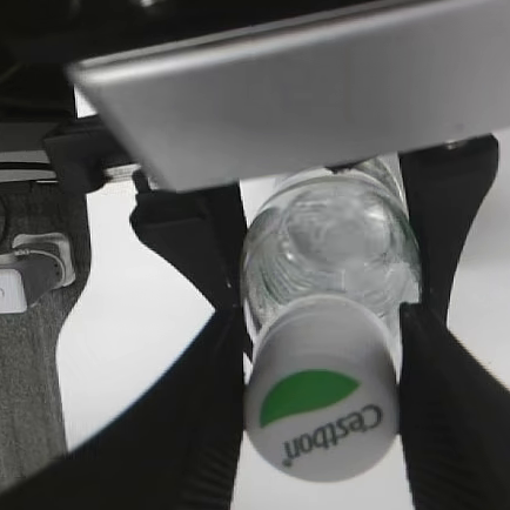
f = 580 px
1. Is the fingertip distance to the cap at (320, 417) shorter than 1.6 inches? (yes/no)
Yes.
